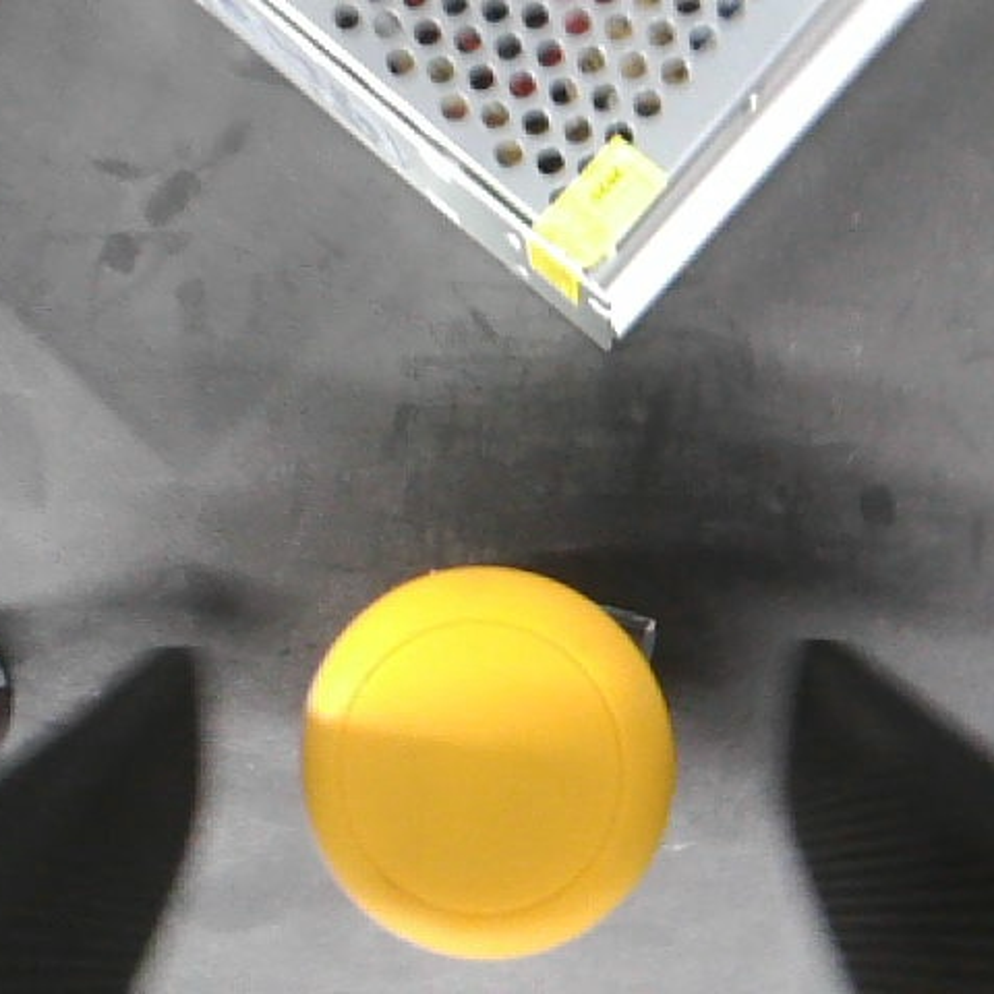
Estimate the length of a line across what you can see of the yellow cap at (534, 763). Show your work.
Physical size ≈ 4.1 cm
Edge pixels: (305, 763), (674, 763)
Size in the image = 674 - 305 = 369 px
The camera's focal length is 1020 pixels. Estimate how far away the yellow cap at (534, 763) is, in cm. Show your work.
Depth = focal length · physical size / size in the image = 1020 · 4.1 / 369 = 11.3 cm
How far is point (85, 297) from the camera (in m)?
0.201
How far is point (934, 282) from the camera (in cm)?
18.6
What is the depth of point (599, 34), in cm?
15.8
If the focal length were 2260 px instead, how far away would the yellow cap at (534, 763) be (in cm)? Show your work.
Depth = focal length · physical size / size in the image = 2260 · 4.1 / 369 = 25.1 cm
